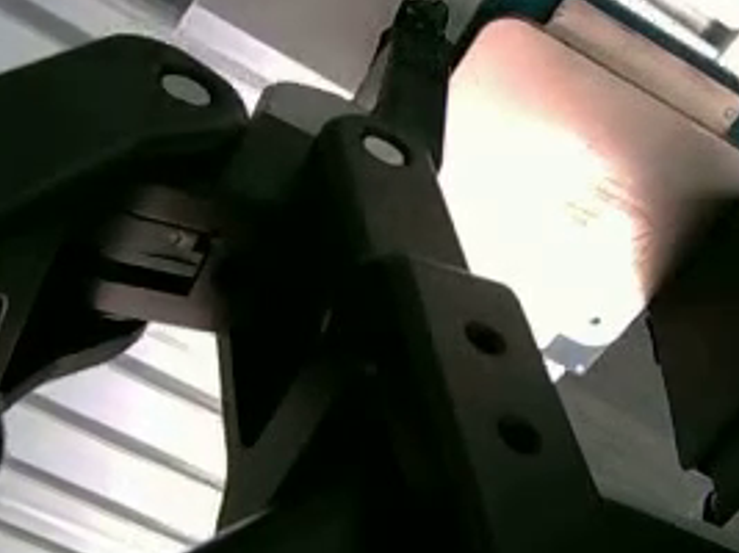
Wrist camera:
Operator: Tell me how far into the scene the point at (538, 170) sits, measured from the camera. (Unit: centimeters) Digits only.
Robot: 14.2
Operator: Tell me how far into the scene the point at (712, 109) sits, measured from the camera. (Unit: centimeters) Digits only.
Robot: 13.6
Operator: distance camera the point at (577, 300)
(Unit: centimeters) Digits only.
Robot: 15.4
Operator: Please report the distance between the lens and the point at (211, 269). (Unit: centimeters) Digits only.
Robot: 10.9
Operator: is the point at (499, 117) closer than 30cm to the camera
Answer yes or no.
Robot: Yes
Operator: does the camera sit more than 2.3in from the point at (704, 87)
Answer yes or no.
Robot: Yes
